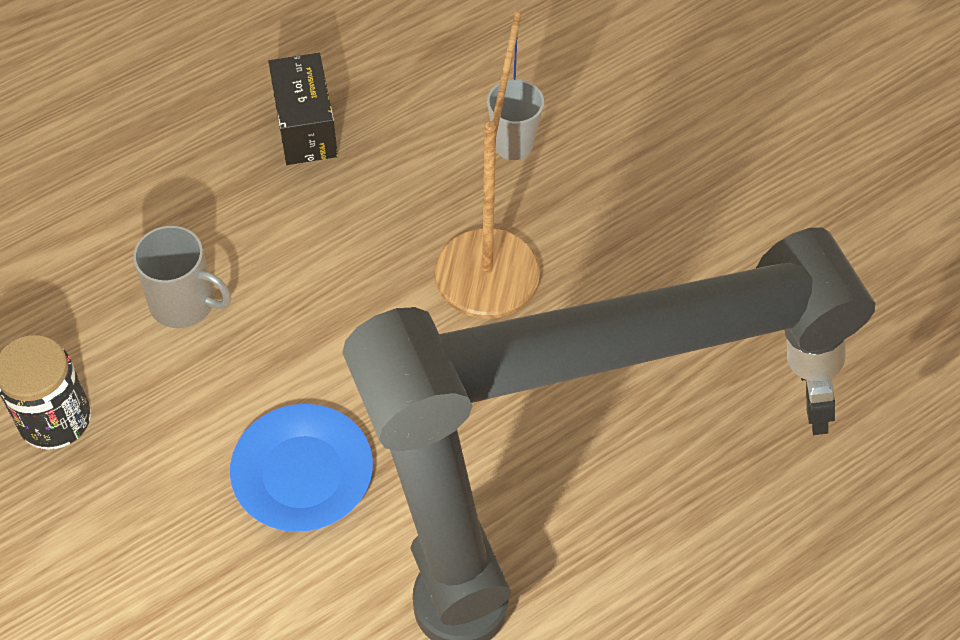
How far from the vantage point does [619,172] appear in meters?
2.077

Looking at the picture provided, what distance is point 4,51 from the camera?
2182 millimetres

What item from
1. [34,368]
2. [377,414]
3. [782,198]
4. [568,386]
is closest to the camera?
[377,414]

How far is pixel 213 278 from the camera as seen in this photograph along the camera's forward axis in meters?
1.876

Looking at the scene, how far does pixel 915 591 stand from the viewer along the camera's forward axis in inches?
69.47

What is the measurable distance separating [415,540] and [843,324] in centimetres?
50.7

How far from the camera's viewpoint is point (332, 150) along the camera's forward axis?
207.2 centimetres

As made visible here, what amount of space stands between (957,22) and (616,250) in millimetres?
641

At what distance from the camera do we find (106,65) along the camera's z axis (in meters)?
2.169

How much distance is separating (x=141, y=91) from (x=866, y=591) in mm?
1159

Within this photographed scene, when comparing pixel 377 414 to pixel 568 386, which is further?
pixel 568 386

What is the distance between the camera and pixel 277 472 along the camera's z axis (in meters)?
1.834

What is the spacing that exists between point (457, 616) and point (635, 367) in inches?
16.86

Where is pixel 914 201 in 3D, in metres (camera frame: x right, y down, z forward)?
(0.572, -0.156, 2.055)

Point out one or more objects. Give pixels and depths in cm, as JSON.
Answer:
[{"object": "mug", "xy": [174, 262], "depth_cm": 196.0}, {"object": "box", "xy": [303, 108], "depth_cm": 203.0}]

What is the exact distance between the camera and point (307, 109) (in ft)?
6.657

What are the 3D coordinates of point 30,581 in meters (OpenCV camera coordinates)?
(-0.508, 0.295, 1.763)

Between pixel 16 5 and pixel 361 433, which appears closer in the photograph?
pixel 361 433
